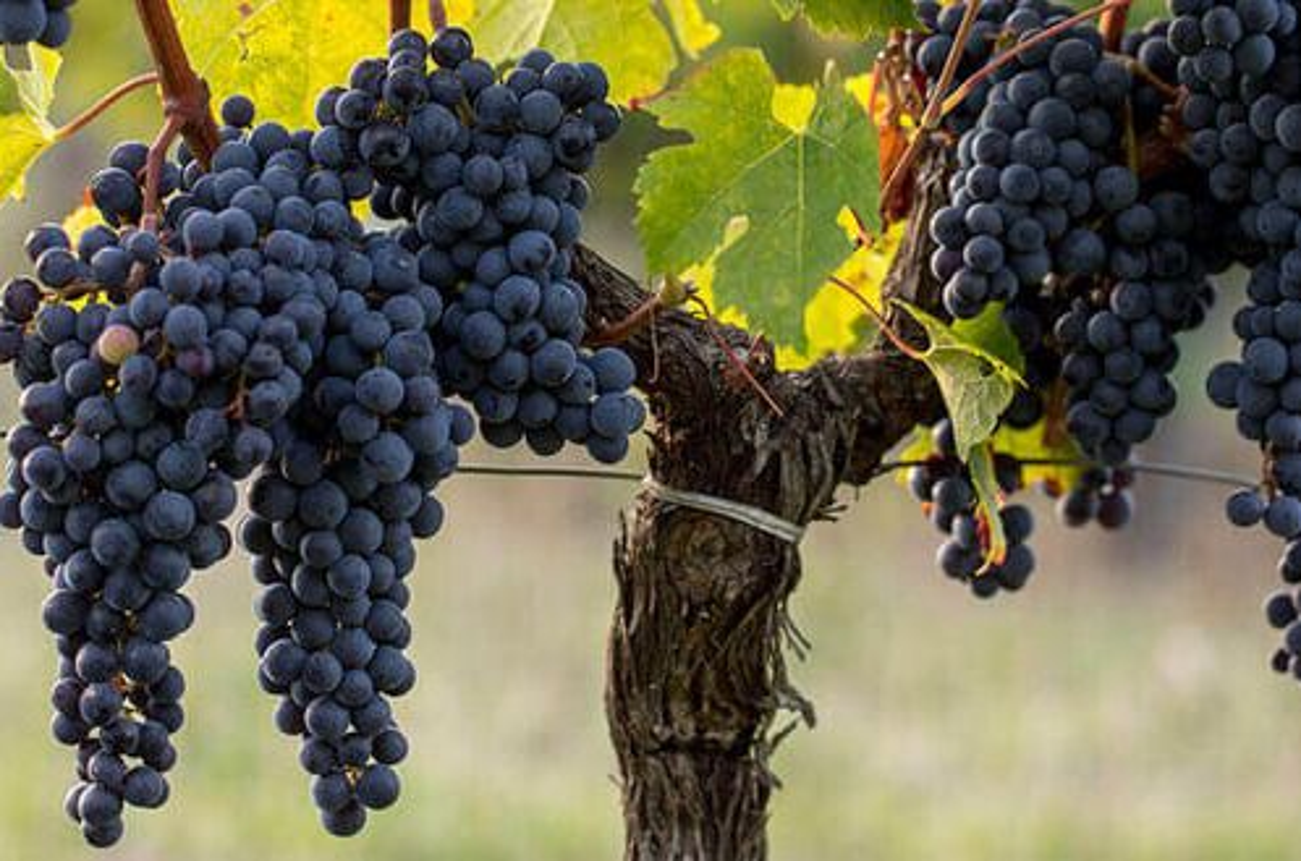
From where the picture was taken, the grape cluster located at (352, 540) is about 936 millimetres away.
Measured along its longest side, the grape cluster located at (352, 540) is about 170 millimetres.
